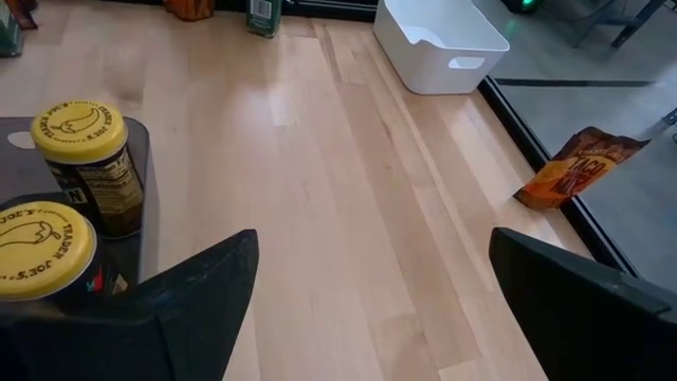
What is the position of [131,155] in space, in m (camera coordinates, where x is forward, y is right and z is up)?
(0.262, -0.158, 0.026)

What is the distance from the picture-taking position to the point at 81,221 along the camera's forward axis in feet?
0.59

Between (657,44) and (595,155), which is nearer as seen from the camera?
(595,155)

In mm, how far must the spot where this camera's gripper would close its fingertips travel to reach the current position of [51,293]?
163

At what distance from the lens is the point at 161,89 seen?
0.40m

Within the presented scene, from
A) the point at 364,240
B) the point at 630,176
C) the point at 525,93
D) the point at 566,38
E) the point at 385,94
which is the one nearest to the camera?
the point at 364,240

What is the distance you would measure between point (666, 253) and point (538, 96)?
1177 mm

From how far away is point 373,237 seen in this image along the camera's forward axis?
13.61 inches

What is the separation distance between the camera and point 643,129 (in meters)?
2.36

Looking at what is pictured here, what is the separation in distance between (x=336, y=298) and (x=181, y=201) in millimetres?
171

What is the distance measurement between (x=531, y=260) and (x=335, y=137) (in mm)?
343

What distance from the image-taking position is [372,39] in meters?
0.57

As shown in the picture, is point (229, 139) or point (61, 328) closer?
point (61, 328)

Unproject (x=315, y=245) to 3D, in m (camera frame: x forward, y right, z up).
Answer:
(0.326, -0.021, -0.053)

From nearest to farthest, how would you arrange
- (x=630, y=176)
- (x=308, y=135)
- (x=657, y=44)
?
(x=308, y=135) → (x=630, y=176) → (x=657, y=44)

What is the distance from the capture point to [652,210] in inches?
72.44

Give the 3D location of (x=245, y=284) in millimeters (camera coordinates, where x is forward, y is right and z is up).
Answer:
(98, -26, -27)

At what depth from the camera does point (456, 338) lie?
304 mm

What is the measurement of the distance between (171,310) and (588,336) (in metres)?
0.08

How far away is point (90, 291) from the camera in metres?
0.19

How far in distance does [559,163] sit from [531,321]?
341mm

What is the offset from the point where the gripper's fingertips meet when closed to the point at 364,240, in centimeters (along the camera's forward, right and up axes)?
(23.2, 1.6, -3.3)

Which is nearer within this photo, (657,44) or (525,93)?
(525,93)

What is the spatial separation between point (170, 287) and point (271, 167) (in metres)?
0.31

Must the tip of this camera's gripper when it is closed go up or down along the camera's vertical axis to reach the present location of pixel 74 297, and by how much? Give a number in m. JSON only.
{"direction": "down", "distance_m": 0.039}

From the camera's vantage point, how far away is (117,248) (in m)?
0.28

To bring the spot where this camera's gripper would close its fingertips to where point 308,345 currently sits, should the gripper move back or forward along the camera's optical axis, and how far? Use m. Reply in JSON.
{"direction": "forward", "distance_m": 0.165}
